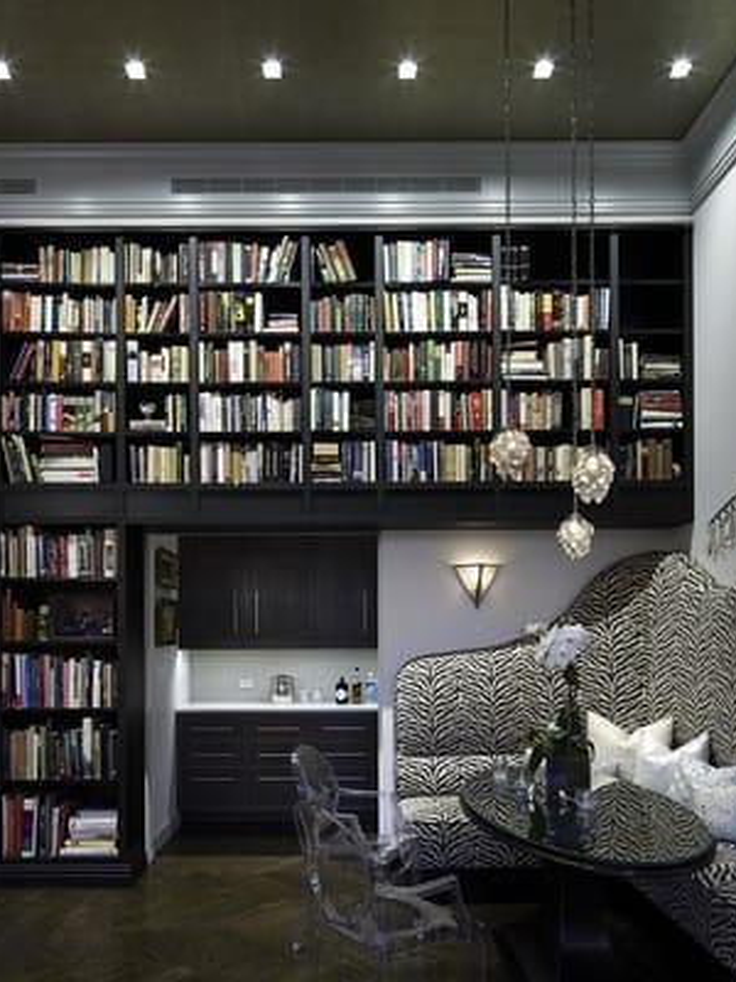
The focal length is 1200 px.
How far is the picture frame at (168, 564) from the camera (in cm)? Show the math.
Opposite edges: (166, 546), (167, 589)
Physical size ≈ 28.1 cm
Size in pixels = sqrt((167 - 166)^2 + (589 - 546)^2) = 43 px
Depth = focal length * physical size / size in pixels = 1200 * 28.1 / 43 = 784.2 cm
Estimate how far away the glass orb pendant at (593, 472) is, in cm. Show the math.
Opposite edges: (593, 446), (592, 504)
Physical size ≈ 23.3 cm
Size in pixels = sqrt((593 - 592)^2 + (504 - 446)^2) = 58 px
Depth = focal length * physical size / size in pixels = 1200 * 23.3 / 58 = 482.1 cm
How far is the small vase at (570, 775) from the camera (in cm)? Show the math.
Opposite edges: (568, 748), (568, 796)
Physical size ≈ 18.0 cm
Size in pixels = 796 - 748 = 48 px
Depth = focal length * physical size / size in pixels = 1200 * 18.0 / 48 = 450.0 cm
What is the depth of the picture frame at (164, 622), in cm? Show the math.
Opposite edges: (165, 598), (164, 646)
Physical size ≈ 31.6 cm
Size in pixels = sqrt((165 - 164)^2 + (646 - 598)^2) = 48 px
Depth = focal length * physical size / size in pixels = 1200 * 31.6 / 48 = 790.0 cm
